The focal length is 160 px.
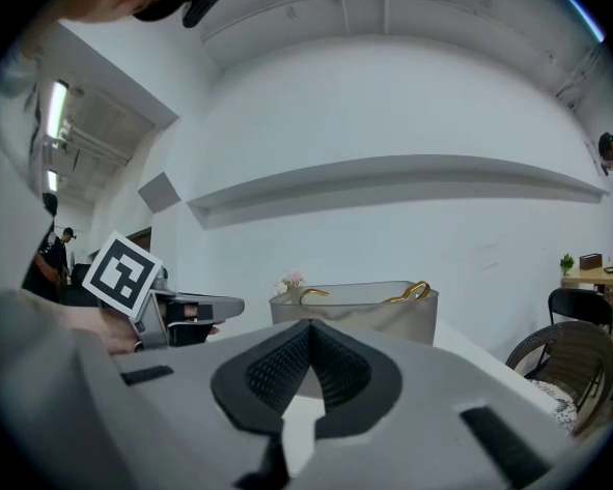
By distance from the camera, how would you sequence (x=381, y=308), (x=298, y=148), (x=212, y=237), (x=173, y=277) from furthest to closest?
(x=212, y=237)
(x=173, y=277)
(x=298, y=148)
(x=381, y=308)

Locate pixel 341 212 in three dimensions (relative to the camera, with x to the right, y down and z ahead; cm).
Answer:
(17.2, -15.7, 73.9)

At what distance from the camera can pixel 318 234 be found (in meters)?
0.752

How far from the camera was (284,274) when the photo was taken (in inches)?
30.30

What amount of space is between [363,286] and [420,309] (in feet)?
0.850

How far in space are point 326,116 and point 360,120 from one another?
0.564ft

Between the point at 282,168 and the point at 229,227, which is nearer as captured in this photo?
the point at 282,168

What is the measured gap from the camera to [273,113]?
0.729m

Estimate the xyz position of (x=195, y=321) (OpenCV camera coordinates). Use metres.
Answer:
(-0.130, 0.090, 0.151)

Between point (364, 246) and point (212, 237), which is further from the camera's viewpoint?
point (212, 237)

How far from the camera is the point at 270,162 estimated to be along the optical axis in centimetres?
68.2

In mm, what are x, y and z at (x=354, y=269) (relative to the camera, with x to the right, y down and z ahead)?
(218, 114, 691)

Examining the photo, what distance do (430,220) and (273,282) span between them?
843 millimetres

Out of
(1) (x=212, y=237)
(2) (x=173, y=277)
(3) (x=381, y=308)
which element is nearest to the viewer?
(3) (x=381, y=308)

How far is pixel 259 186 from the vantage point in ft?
2.527

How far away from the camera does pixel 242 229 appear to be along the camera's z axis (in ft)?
2.837

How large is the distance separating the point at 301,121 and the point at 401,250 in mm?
804

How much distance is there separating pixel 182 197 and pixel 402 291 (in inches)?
47.07

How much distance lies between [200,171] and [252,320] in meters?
0.940

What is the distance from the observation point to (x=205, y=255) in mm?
913

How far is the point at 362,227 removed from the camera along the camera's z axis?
707mm

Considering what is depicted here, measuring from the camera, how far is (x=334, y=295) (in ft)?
1.660

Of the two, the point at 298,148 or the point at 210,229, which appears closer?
the point at 298,148
